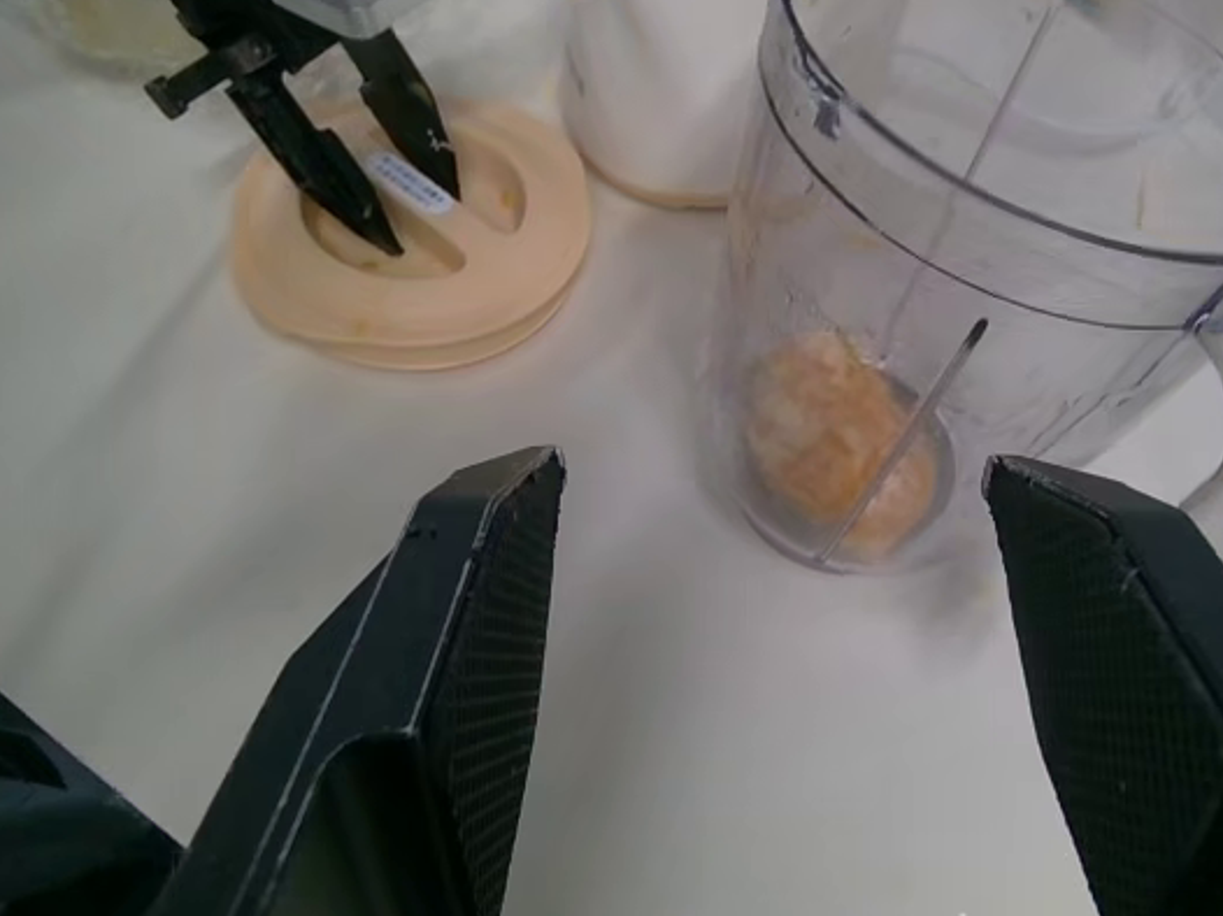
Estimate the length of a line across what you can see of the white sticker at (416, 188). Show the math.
Actual span ≈ 3.8 cm
Endpoints: (370, 154), (448, 213)
Span in pixels = sqrt((448 - 370)^2 + (213 - 154)^2) = 98 px
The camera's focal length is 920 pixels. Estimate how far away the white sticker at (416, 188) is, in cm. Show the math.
Depth = focal length * actual span / span in pixels = 920 * 3.8 / 98 = 35.7 cm
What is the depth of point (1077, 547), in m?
0.077
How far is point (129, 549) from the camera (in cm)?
28.1
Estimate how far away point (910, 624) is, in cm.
30.1
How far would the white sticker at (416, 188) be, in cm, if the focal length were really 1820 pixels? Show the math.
Depth = focal length * actual span / span in pixels = 1820 * 3.8 / 98 = 70.6 cm
